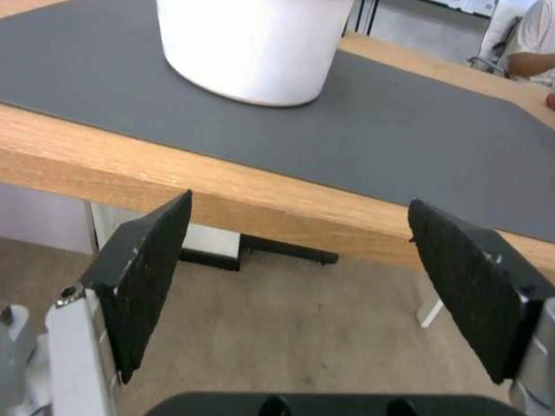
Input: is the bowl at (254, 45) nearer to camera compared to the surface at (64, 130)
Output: no
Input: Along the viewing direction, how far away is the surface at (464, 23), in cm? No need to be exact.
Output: Maybe 278 cm.
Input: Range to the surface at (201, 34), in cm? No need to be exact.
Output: 25 cm, roughly.
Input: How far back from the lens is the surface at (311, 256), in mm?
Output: About 1284 mm.
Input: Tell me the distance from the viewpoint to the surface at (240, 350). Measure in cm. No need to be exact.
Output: Around 95 cm.
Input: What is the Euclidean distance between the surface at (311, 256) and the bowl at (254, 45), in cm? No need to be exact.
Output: I'd say 108 cm.
